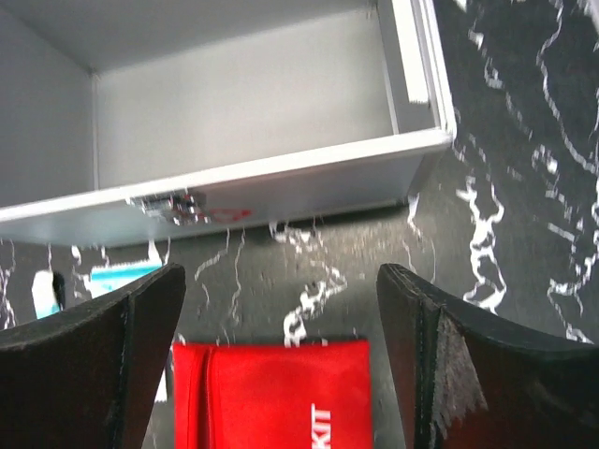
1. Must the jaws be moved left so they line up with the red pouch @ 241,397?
yes
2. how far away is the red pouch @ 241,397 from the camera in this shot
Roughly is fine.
24 cm
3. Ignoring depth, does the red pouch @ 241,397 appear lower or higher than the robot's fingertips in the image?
lower
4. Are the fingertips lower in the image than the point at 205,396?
no
